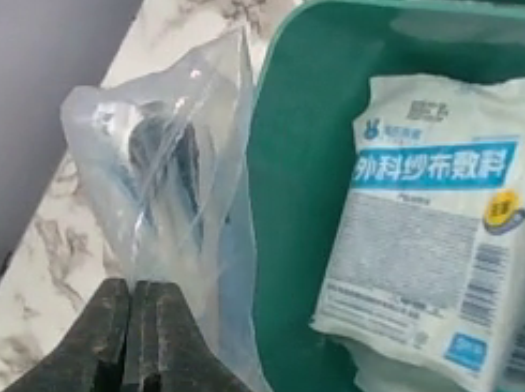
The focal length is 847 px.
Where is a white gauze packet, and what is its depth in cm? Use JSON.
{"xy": [450, 232], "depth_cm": 31.0}
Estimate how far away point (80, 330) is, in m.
0.116
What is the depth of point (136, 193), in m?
0.157
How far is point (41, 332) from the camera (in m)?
0.578
